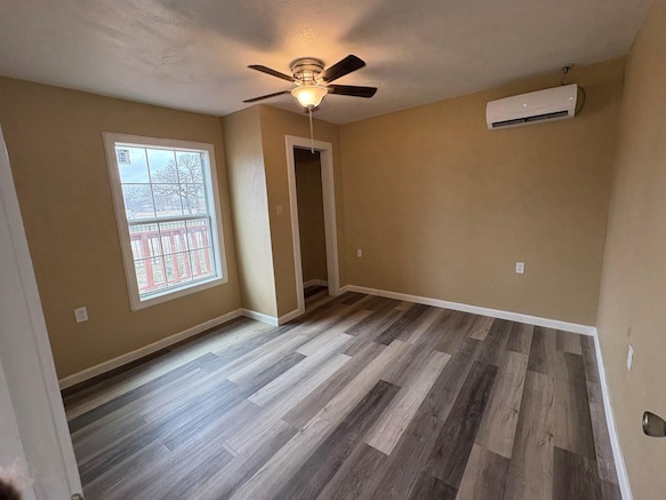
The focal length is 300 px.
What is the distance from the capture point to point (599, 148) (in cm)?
250

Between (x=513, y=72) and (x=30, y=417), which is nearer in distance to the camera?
(x=30, y=417)

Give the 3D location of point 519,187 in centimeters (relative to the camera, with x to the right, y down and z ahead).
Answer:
(179, -61, 291)

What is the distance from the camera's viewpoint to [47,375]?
0.47 m

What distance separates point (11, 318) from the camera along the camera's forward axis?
41 cm

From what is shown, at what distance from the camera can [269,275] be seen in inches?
133

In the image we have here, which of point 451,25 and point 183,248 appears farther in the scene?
point 183,248

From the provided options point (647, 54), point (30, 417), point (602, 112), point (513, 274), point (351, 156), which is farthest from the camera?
point (351, 156)

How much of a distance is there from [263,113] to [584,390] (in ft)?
11.5

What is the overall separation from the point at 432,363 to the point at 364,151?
2612 mm

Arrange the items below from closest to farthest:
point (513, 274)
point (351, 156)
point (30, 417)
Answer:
1. point (30, 417)
2. point (513, 274)
3. point (351, 156)

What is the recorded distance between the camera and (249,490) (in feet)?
5.07

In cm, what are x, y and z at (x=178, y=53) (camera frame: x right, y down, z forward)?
(-98, -125, 191)

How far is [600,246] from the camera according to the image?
8.61ft

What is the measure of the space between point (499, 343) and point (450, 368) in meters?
0.67

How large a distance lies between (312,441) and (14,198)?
186cm

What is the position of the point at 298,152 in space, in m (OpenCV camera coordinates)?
(-0.52, -1.48, 4.57)

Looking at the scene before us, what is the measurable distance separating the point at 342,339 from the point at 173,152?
8.32 ft

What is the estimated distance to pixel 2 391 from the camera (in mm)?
391

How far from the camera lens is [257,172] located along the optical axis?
125 inches

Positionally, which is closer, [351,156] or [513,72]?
[513,72]

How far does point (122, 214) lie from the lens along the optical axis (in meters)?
2.70

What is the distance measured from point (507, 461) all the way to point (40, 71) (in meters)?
3.74
